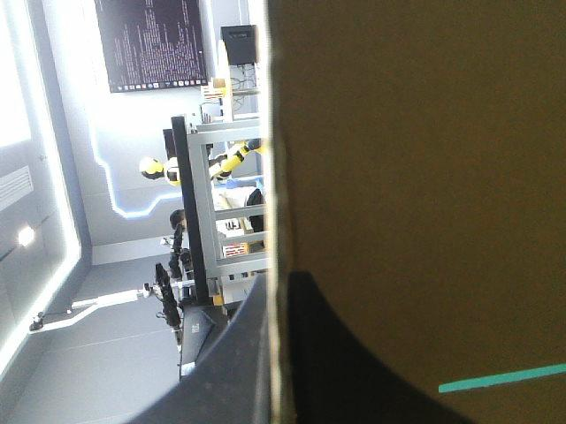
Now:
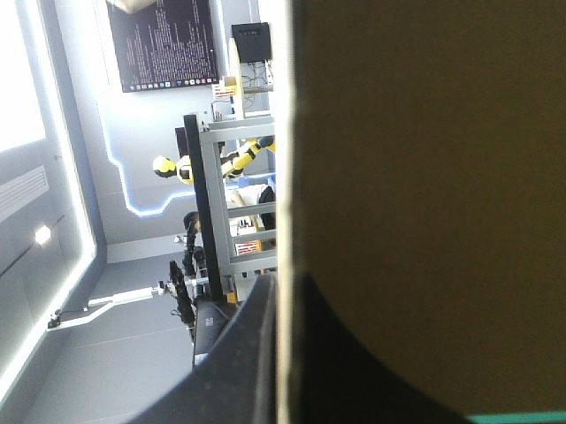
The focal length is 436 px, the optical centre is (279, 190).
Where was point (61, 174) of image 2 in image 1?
[46, 174]
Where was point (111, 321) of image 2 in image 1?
[96, 323]
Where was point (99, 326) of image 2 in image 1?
[83, 328]
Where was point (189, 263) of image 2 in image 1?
[176, 265]
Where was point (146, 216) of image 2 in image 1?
[132, 218]
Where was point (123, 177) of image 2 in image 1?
[109, 178]
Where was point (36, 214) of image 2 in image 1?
[20, 215]
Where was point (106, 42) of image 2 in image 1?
[94, 42]
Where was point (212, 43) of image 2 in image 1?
[201, 45]
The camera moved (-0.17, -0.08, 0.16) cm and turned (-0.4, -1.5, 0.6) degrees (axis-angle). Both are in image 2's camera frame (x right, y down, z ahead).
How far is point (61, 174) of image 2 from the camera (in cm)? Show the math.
In image 1: (46, 174)
Lens distortion: small
Without the rotation = (46, 174) rotated by (0.4, 1.5, -0.6) degrees = (60, 174)
Shift in x = 60 - 61 = -1 px, too small to triangulate
Depth ≈ 410.5 cm
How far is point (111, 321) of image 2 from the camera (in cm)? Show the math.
In image 1: (96, 323)
Lens distortion: small
Without the rotation = (96, 323) rotated by (0.4, 1.5, -0.6) degrees = (111, 320)
Shift in y = 320 - 321 = -1 px, too small to triangulate
Depth ≈ 388.9 cm
